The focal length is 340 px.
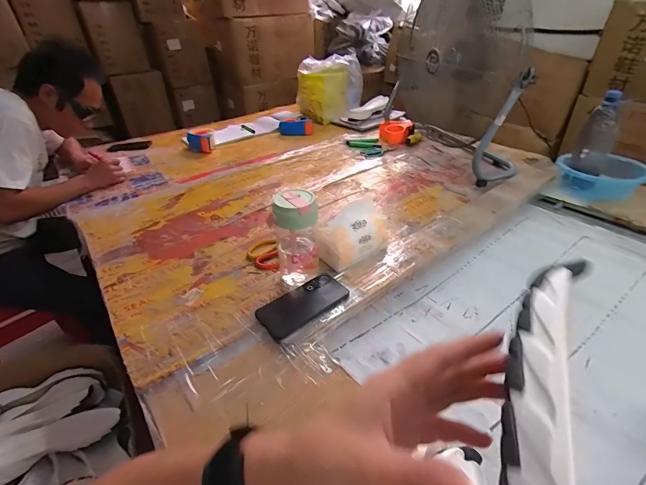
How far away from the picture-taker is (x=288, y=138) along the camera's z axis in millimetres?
1494

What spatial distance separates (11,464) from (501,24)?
5.216 ft

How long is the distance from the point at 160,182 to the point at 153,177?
0.060 m

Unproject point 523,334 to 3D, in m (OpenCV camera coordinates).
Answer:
(0.092, 0.042, 0.158)

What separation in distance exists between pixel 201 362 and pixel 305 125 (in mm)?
1180

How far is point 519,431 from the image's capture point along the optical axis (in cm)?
14.1

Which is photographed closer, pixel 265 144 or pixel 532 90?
pixel 265 144

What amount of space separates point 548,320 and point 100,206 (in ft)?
3.800

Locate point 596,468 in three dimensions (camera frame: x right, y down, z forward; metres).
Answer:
(0.357, 0.294, 0.447)

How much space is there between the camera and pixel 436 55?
1.058m

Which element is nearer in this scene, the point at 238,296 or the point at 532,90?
the point at 238,296

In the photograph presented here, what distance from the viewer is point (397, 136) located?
1.376 metres

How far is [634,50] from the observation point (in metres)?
1.466

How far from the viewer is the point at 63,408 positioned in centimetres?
80.7

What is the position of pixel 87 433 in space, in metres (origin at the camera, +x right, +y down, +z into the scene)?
(-0.518, 0.421, 0.753)

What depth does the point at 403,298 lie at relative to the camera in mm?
737

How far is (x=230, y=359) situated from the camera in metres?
0.557

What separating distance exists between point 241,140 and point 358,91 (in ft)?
2.122

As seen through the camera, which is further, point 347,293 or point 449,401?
point 347,293

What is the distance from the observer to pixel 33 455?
700mm

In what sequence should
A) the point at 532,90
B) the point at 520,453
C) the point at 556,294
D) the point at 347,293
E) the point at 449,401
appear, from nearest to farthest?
the point at 520,453
the point at 556,294
the point at 449,401
the point at 347,293
the point at 532,90

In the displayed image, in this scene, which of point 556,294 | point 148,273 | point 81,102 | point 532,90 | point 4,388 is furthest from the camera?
point 532,90

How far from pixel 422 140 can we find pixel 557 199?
0.536 metres
